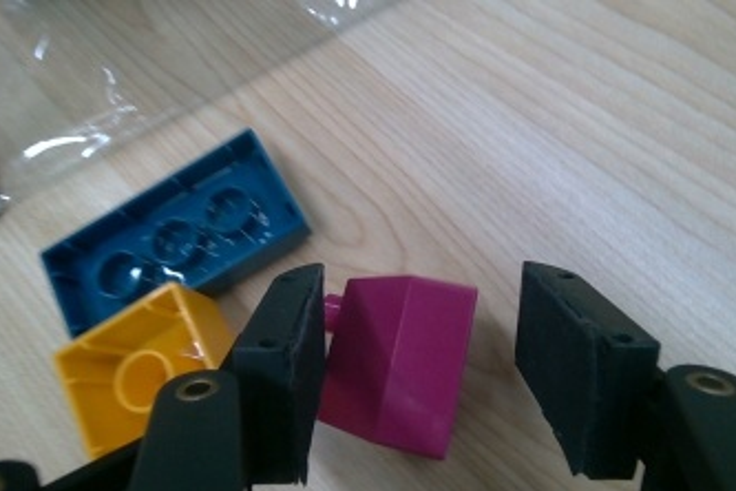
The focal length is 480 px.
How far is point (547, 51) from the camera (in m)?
0.14
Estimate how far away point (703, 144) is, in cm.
12.4
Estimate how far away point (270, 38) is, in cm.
14.9
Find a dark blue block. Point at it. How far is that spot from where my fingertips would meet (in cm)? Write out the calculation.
Where the fingertips would meet: at (419, 293), depth ~ 11.2 cm
Dark blue block: at (211, 224), depth ~ 12.1 cm
Forward = object depth - fingertip depth = 12.1 - 11.2 = 0.9 cm
Right of the fingertips ~ -5.2 cm
Down from the fingertips ~ -1.7 cm
Distance = sqrt(forward**2 + right**2 + down**2) = sqrt(0.9**2 + (-5.2)**2 + (-1.7)**2) = 5.5 cm
